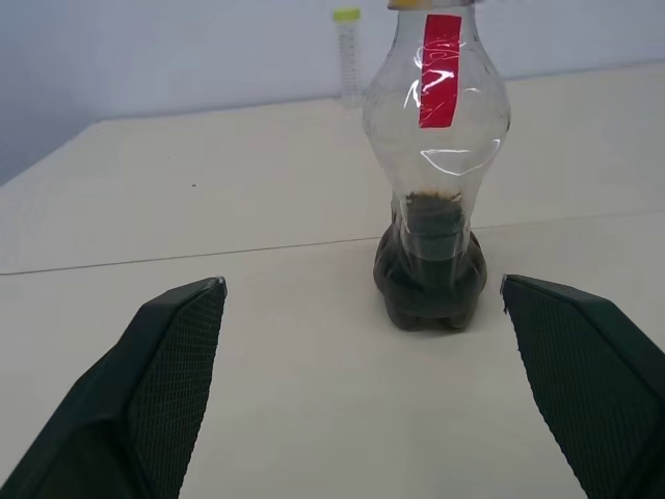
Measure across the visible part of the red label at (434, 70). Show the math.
Real span: about 1.2 cm
Edges: (422, 70), (457, 72)
Apparent span = sqrt((457 - 422)^2 + (72 - 70)^2) = 35 px
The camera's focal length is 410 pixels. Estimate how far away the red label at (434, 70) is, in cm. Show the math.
Distance from the camera = focal length * real span / apparent span = 410 * 1.2 / 35 = 14.1 cm
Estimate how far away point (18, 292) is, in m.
0.251
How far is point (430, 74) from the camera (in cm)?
13.7
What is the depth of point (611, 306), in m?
0.074
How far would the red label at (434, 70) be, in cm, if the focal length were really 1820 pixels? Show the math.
Distance from the camera = focal length * real span / apparent span = 1820 * 1.2 / 35 = 62.4 cm
